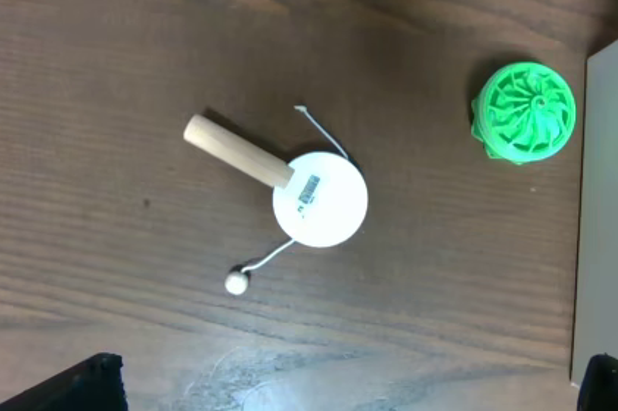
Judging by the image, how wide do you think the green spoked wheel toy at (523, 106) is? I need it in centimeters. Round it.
5 cm
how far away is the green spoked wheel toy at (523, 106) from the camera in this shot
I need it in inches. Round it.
10 in
